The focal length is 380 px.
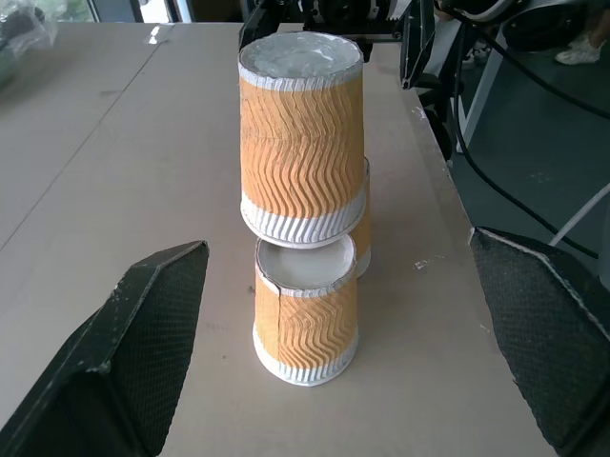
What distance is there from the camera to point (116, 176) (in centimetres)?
35.6

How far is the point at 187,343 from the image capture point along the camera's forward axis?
8.2 centimetres

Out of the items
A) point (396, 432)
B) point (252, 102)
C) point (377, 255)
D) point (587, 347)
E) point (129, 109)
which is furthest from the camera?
point (129, 109)

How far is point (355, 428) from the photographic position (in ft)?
0.666

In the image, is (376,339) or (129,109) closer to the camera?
(376,339)

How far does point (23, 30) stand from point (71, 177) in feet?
0.984

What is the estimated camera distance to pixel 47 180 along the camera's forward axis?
1.164 ft

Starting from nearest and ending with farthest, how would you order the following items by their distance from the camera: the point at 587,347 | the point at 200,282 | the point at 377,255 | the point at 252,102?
the point at 587,347 → the point at 200,282 → the point at 252,102 → the point at 377,255

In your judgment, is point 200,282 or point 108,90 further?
point 108,90

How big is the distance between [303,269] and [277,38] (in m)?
0.110

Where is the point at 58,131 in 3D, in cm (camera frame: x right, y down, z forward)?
(-27.4, -10.7, 41.1)

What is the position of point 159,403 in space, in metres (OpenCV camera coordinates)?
(-0.027, 0.033, 0.069)

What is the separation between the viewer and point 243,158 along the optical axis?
172mm

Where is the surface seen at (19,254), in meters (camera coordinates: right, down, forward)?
(-0.225, 0.021, 0.291)

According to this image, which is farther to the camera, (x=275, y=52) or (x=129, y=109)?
(x=129, y=109)

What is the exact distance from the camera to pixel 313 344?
20.6 cm

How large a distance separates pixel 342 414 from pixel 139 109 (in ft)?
1.335

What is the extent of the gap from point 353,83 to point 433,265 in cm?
17.2

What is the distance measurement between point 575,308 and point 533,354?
16 mm

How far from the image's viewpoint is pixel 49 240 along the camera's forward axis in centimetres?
30.1

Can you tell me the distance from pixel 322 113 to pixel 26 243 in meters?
0.283

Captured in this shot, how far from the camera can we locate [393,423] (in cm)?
20.5

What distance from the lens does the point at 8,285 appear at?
271 millimetres
